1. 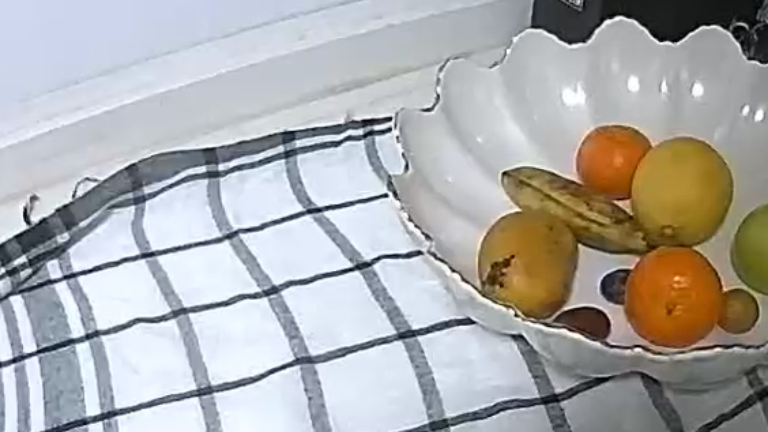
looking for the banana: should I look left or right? right
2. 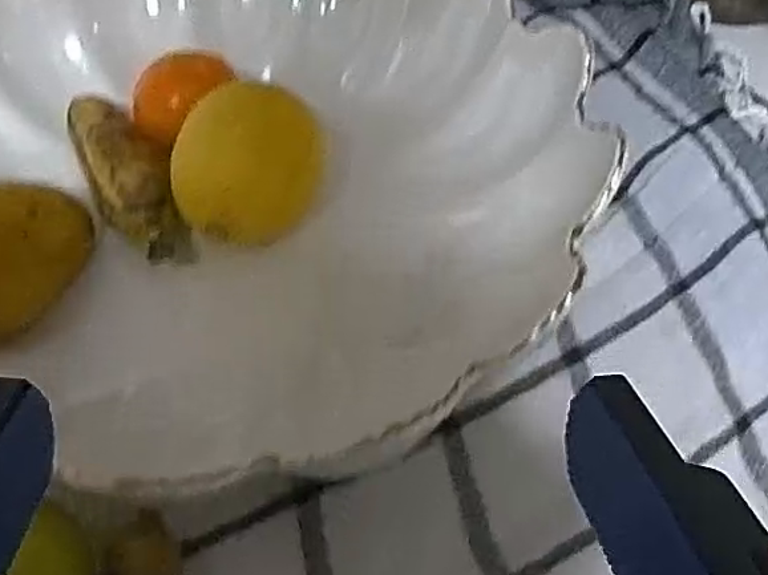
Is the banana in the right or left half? left
